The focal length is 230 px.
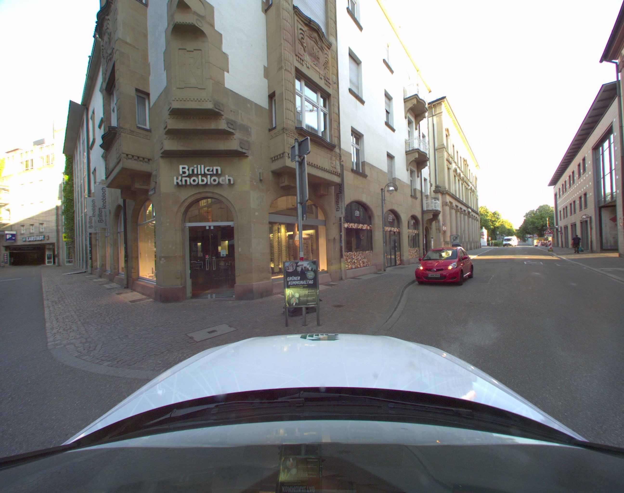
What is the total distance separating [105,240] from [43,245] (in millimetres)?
40092

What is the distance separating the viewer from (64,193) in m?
25.9

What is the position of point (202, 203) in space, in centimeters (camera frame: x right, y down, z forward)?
(-405, -147, 831)

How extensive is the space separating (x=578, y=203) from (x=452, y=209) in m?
13.4

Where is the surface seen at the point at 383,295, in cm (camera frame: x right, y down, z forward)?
(194, 144, 672)

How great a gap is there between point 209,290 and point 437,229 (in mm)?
24733

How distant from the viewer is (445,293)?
7051 mm

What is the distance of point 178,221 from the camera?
269 inches

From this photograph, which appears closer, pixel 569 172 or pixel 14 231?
pixel 569 172

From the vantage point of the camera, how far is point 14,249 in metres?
37.4

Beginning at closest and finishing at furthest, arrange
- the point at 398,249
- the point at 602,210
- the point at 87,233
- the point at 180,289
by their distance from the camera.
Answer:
the point at 180,289
the point at 398,249
the point at 87,233
the point at 602,210

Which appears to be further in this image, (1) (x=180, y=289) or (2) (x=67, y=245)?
(2) (x=67, y=245)

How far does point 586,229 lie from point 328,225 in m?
31.9

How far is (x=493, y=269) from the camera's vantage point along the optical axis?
502 inches

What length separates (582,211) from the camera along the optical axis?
2542cm

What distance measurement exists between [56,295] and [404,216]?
59.0 feet

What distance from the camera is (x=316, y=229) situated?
10560 mm

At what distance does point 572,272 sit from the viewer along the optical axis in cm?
1073

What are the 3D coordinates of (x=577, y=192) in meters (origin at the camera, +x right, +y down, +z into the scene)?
(30.37, -6.05, 27.12)

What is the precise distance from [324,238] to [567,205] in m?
43.1

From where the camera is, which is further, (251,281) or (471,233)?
(471,233)

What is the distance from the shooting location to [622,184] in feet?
49.2

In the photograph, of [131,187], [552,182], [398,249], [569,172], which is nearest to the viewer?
[131,187]
